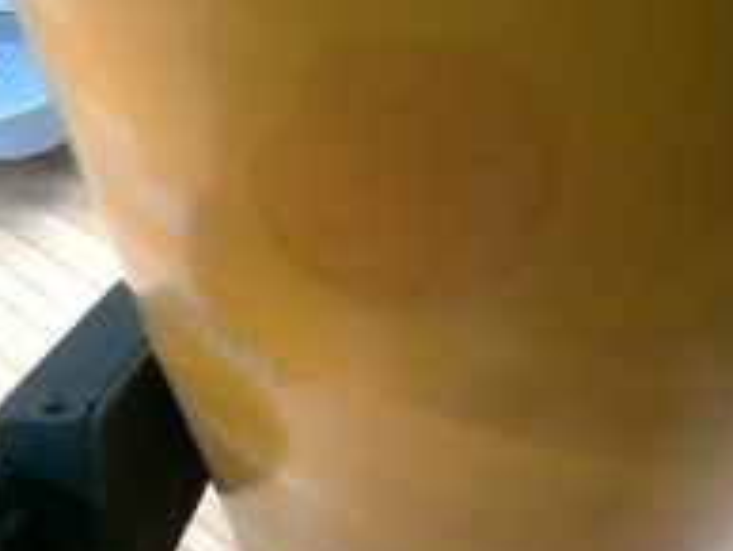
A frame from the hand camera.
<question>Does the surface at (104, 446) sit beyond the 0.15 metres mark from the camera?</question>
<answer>Nope</answer>
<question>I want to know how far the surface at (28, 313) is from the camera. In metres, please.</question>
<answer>0.178 metres</answer>
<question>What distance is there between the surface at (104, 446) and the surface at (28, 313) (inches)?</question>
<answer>4.7 inches</answer>
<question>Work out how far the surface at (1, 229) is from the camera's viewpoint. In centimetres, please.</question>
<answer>19.5 centimetres</answer>
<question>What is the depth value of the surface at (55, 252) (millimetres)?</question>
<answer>189 millimetres</answer>
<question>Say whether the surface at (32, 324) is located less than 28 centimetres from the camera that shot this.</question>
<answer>Yep</answer>
